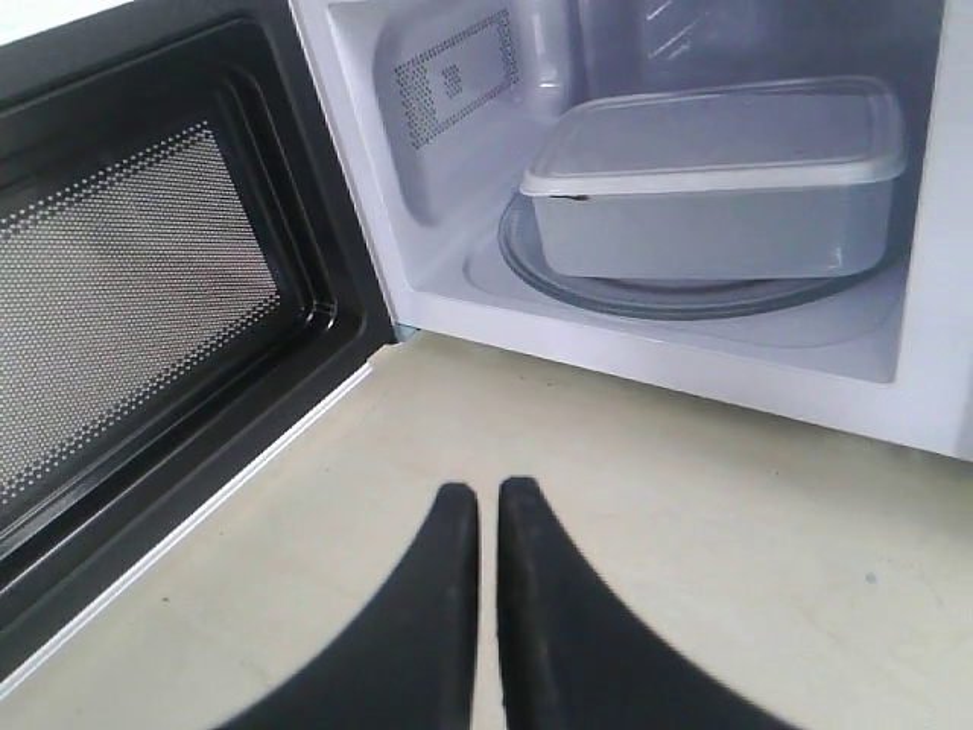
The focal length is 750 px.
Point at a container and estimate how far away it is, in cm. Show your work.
Pixel: (715, 174)
Endpoints: (530, 197), (900, 172)
Size in the image = sqrt((900 - 530)**2 + (197 - 172)**2) = 371 px
True size ~ 17.3 cm
Distance from the camera = focal length * true size / size in the image = 750 * 17.3 / 371 = 35.0 cm
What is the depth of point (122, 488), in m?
0.370
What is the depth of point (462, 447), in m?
0.426
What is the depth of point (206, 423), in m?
0.393
